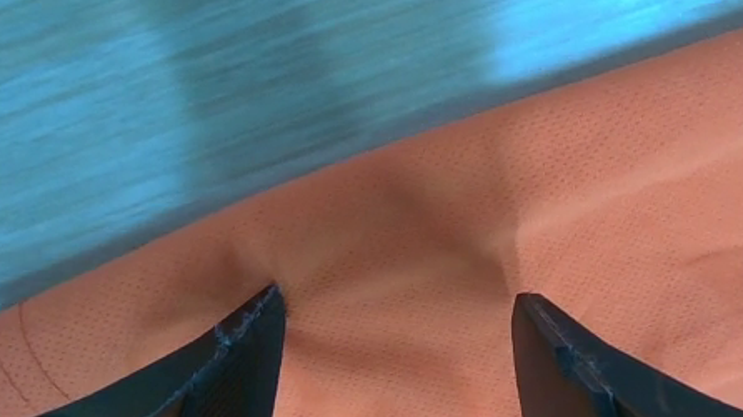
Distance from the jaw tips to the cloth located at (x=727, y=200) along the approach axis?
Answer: approximately 20 millimeters
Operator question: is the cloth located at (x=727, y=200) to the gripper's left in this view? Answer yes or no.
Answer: no
